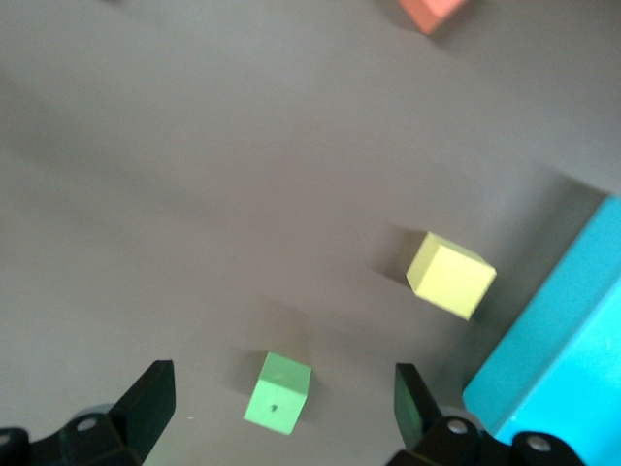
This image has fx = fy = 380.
green cube (x, y):
column 277, row 392
